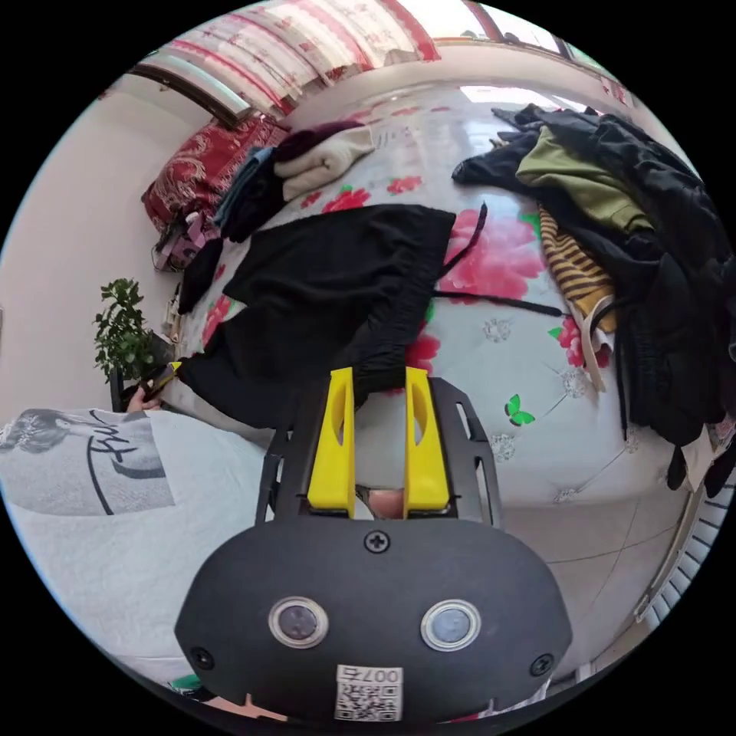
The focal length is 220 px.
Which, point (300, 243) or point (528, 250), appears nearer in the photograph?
point (528, 250)

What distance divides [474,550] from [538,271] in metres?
0.32

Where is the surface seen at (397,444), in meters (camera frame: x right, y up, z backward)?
(0.039, -0.087, -0.264)

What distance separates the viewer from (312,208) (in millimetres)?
486

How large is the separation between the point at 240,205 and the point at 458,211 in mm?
672

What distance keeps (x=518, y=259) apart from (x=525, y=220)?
9.0cm

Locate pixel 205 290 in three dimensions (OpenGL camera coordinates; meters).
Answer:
(-0.665, 0.345, -0.703)

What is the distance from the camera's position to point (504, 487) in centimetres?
19.2

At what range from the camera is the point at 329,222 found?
16.04 inches

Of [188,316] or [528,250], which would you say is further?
[188,316]

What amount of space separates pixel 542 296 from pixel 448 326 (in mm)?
134

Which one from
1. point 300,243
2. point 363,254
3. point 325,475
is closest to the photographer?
point 325,475

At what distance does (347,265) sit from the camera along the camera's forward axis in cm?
34.9

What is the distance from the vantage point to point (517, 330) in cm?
22.0

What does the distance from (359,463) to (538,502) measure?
0.23 meters

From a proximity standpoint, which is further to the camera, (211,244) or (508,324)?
(211,244)

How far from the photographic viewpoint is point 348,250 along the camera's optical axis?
0.36 meters

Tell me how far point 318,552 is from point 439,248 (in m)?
0.35

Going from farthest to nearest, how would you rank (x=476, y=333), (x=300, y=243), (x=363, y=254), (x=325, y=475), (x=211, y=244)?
(x=211, y=244), (x=300, y=243), (x=363, y=254), (x=476, y=333), (x=325, y=475)

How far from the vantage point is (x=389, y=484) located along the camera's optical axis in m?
0.26

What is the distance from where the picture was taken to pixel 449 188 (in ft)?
1.00

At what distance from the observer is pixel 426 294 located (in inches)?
10.71

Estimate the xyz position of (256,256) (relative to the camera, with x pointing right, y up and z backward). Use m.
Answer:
(-0.315, 0.338, -0.516)
